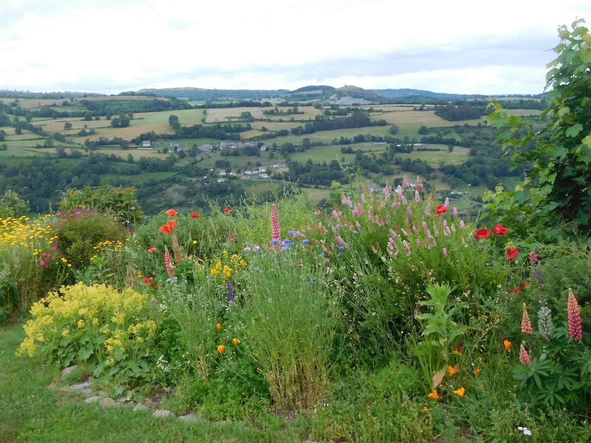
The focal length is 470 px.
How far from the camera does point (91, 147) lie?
3644cm

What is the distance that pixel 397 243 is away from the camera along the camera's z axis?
404 centimetres

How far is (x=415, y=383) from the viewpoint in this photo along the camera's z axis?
11.6 feet

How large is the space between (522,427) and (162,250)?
560cm

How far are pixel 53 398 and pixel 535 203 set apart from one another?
526 centimetres

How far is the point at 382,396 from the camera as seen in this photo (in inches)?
136

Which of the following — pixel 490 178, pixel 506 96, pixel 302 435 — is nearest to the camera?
pixel 302 435

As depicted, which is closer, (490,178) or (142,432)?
(142,432)

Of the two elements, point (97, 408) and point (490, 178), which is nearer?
point (97, 408)

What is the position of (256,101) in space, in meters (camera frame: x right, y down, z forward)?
(-4.85, -14.85, 58.41)

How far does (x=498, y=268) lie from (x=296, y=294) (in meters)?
1.70

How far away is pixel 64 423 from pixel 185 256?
2317 mm

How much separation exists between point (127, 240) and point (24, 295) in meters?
1.77

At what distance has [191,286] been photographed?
5.12 metres

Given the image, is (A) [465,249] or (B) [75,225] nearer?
(A) [465,249]

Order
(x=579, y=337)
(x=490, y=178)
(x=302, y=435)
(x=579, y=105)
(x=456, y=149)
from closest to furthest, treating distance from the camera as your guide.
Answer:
(x=579, y=337)
(x=302, y=435)
(x=579, y=105)
(x=490, y=178)
(x=456, y=149)

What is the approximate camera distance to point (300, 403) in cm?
371

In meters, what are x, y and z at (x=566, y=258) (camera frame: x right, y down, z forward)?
(2.00, 0.27, 3.48)

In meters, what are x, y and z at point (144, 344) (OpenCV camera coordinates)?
(-1.42, 1.16, 4.42)

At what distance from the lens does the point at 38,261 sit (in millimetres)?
6875

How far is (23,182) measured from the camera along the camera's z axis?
22984mm

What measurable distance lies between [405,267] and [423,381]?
904mm

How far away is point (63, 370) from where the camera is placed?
4664 mm
